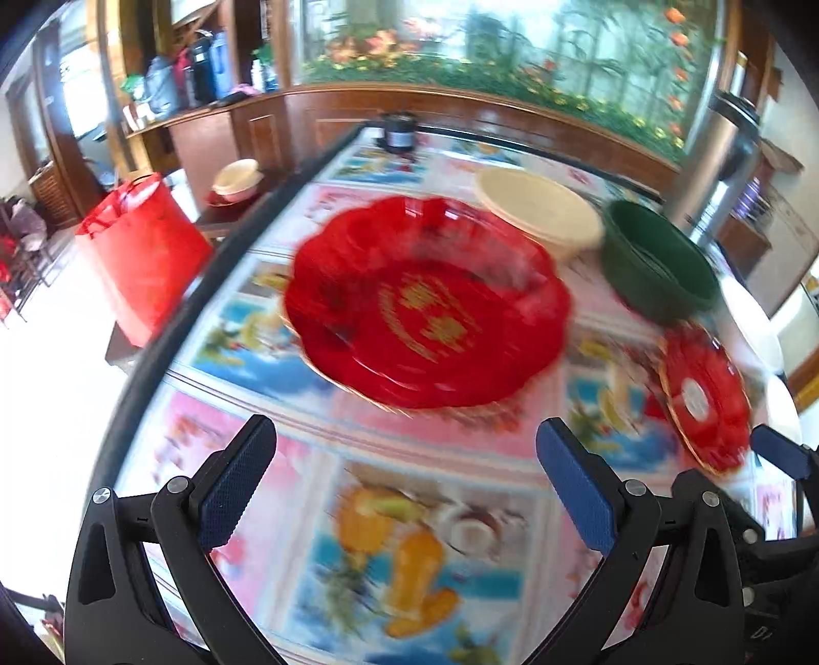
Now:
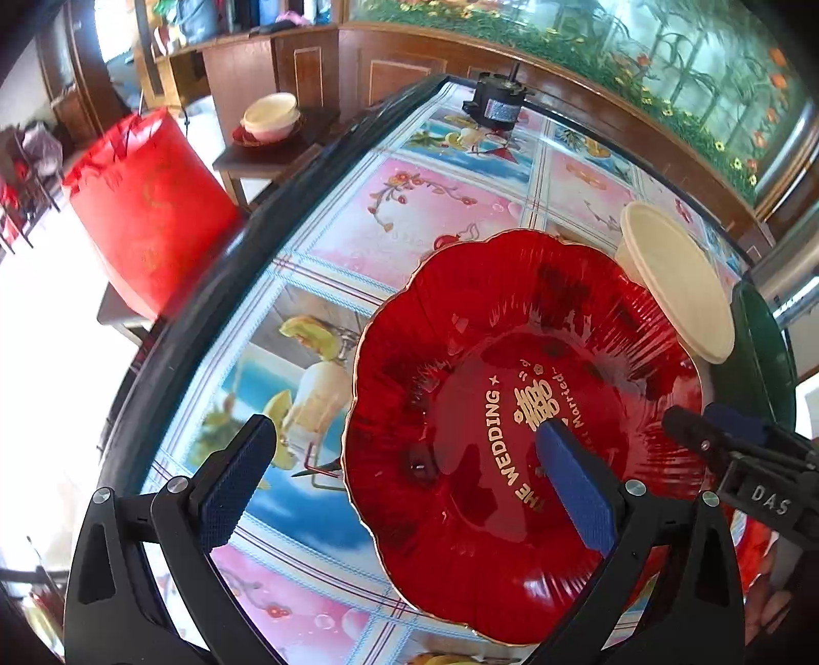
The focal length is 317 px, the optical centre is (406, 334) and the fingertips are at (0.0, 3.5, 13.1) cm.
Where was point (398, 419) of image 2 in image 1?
[323, 311]
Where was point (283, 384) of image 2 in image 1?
[257, 308]
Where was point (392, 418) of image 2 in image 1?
[319, 311]
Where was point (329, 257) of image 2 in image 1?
[282, 243]
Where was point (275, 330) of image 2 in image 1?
[250, 282]
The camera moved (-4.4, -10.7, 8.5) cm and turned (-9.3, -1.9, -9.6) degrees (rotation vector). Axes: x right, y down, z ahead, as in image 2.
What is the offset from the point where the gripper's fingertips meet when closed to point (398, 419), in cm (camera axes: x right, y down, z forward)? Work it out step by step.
In image 1: (323, 311)
Lens distortion: small
Corrected for the turn = (323, 311) rotated by (9.3, 1.9, 9.6) degrees = (341, 246)
Disparity in y = 246 - 419 = -173 px
Pixels from centre = 246 - 334 = -88 px
Depth = (focal length * move down - pixels from centre * move ahead) / disparity = (317 * (-10.7) - (-88) * 8.5) / (-173) = (-3391.9 - (-748)) / (-173) = -2643.9 / (-173) = 15.3 cm
Right of the camera = (x - centre x) * depth / focal length = (398 - 406) * 15.3 / 317 = -0.4 cm
Down from the camera = (y - centre y) * depth / focal length = (419 - 334) * 15.3 / 317 = 4.1 cm
Offset = (right, down, depth) - fingertips = (-0.4, 4.1, 15.3) - (0.0, 3.5, 13.1) = (-0.4, 0.6, 2.2) cm
Between the fingers? no
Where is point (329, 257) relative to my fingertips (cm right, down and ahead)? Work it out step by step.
In image 1: (282, 243)
Lens distortion: too large to triangulate
Estimated depth: about 19.1 cm
Right of the camera: about -4.8 cm
Down from the camera: about -4.9 cm
Offset = (right, down, depth) - fingertips = (-4.8, -4.9, 19.1) - (0.0, 3.5, 13.1) = (-4.8, -8.4, 6.0) cm
Between the fingers? no
